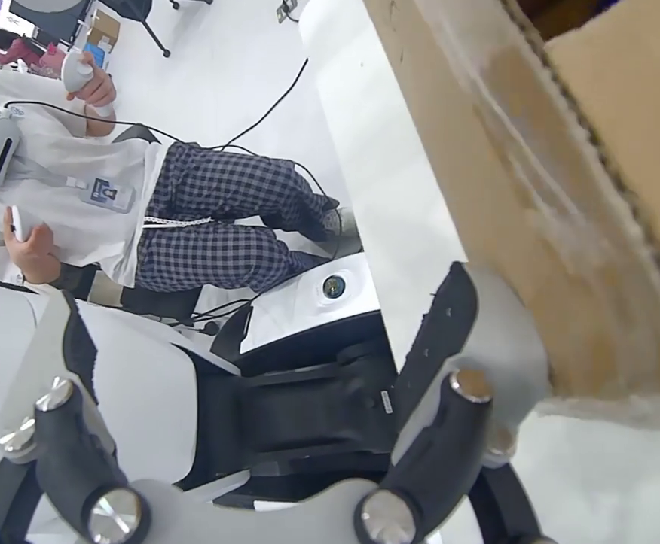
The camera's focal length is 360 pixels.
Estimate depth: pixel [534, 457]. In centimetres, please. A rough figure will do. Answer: 27
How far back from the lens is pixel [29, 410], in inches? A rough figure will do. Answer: 3
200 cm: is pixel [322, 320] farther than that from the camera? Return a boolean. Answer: false
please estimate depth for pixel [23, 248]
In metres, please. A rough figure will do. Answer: 0.62
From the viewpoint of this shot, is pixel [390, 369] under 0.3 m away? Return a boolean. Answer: false
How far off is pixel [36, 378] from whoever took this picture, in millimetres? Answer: 73
